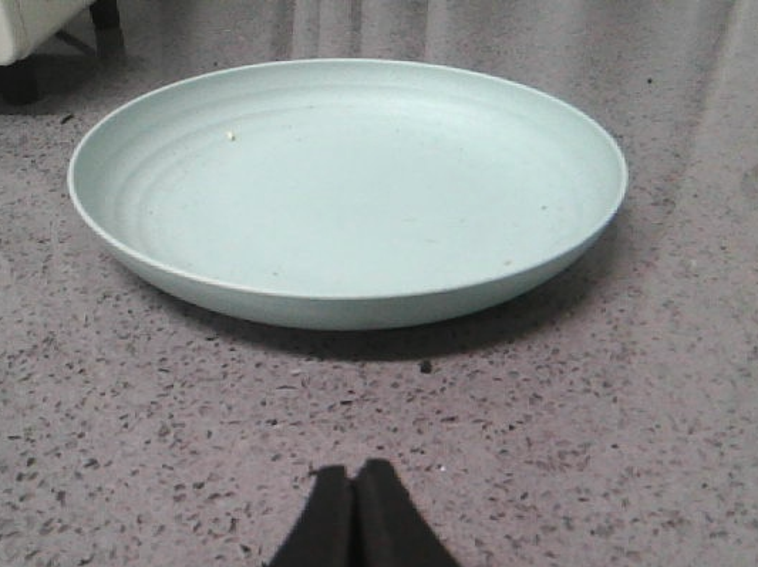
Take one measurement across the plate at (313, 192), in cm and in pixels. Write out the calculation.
Physical size ≈ 18.1 cm
Edges: (71, 194), (623, 194)
Apparent size = 623 - 71 = 552 px
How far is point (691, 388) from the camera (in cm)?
19.5
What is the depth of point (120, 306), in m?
0.224
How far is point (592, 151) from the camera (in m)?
0.270
